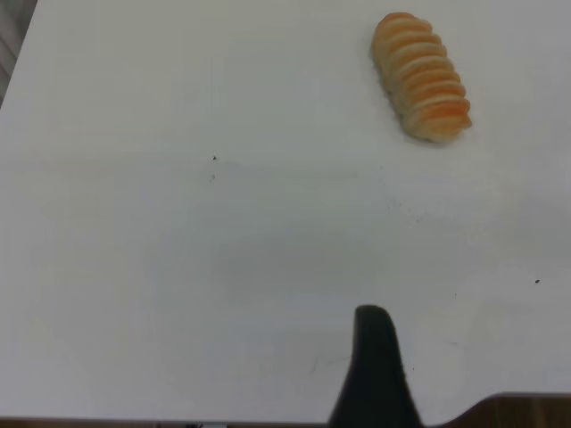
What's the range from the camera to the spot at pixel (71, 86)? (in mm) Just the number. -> 535
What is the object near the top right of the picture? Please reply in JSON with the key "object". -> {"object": "a long, ridged bread roll with a golden-brown crust"}
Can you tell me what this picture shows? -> A golden-brown ridged bread roll lies on a pale, lightly marked tabletop, with a blurry dark shape poking in at the bottom edge.
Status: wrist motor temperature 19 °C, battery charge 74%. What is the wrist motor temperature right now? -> It's 19 °C.
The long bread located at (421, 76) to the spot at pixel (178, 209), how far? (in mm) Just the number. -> 246
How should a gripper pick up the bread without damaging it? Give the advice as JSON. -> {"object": "bread", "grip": "close gently across its narrow middle", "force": "light, so it isn't squashed", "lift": "slowly and straight up"}
